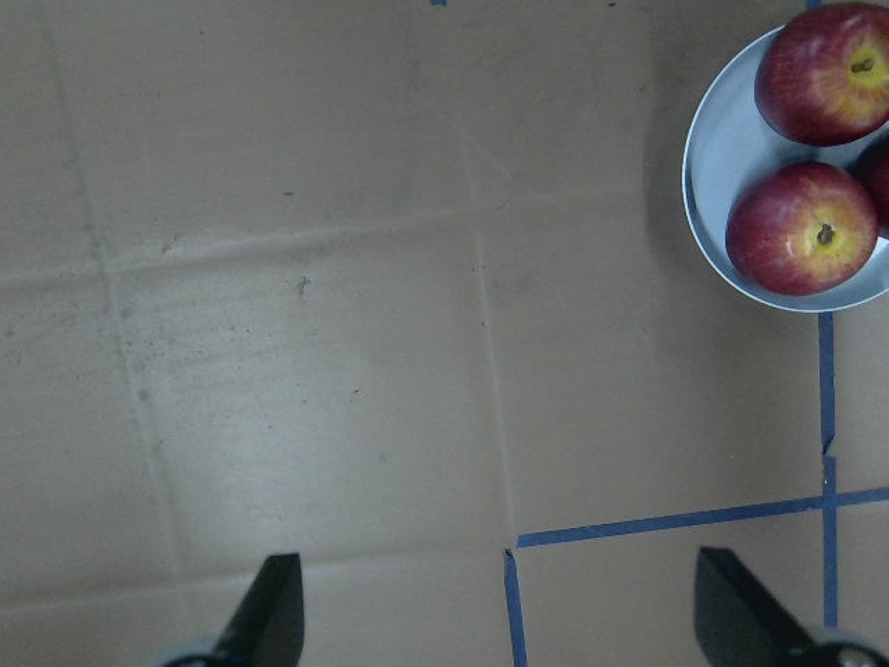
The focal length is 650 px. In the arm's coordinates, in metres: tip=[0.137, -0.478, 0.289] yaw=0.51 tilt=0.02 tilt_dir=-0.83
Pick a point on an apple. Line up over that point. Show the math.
Apple: pixel (800, 229)
Going straight down, the gripper lands at: (466, 368)
Error right in the image ~ 0.189 m
Error up in the image ~ 0.089 m
Image right, in the arm's axes = (cos(yaw), sin(yaw)) = (cos(0.51), sin(0.51)) = (0.873, 0.488)
Image up, in the arm's axes = (-sin(yaw), cos(yaw)) = (-0.488, 0.873)
Move = error right * image right + error up * image up = 0.189 * (0.873, 0.488) + 0.089 * (-0.488, 0.873) = (0.122, 0.170) m
Target = tip + move = (0.137, -0.478) + (0.122, 0.170) = (0.259, -0.308) m
Length of the move = sqrt(0.122**2 + 0.170**2) = 0.209 m
Lined up before the move (within 0.02 m)? 0.209 >= 0.02, so no
